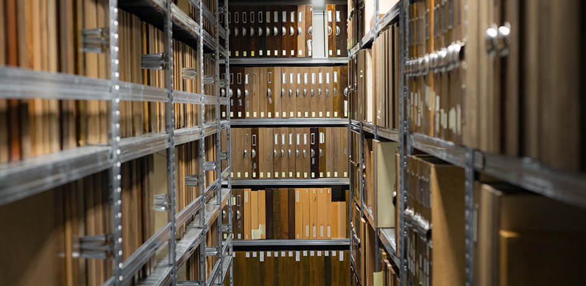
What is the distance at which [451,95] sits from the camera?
1208 mm

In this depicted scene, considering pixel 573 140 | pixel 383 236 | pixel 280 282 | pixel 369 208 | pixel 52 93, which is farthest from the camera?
pixel 280 282

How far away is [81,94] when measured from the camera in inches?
41.3

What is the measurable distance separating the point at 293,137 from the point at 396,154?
7.11 feet

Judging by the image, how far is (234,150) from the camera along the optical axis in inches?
157

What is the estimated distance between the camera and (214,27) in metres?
3.05

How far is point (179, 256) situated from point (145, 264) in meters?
0.28

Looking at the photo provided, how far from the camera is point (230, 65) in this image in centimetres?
398

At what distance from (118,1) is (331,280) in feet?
9.54

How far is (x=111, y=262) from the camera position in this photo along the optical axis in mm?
1288

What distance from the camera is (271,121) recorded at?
3.98 metres

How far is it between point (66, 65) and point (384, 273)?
5.10ft

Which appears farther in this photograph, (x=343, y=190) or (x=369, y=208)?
(x=343, y=190)

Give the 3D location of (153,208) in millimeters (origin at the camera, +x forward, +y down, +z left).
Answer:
(1805, 227, 488)

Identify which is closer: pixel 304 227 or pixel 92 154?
pixel 92 154

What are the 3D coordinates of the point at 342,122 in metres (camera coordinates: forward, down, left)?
(3.97, -0.15, -0.38)

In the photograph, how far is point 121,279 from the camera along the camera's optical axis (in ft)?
4.28

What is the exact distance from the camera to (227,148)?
3600 mm

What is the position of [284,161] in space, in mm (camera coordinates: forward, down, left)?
(3998, 146, 69)

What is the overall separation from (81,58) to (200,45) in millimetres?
1289

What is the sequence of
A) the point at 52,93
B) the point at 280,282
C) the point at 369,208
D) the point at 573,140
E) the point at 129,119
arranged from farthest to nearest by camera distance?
the point at 280,282, the point at 369,208, the point at 129,119, the point at 52,93, the point at 573,140

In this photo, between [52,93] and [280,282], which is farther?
[280,282]

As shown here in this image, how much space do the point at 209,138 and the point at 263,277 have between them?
1.44m
